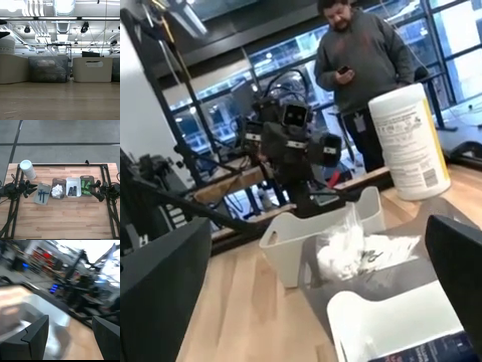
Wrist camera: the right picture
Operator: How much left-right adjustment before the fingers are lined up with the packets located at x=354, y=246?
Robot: Right by 6 cm.
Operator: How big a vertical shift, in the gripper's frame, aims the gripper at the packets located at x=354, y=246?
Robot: Down by 17 cm.
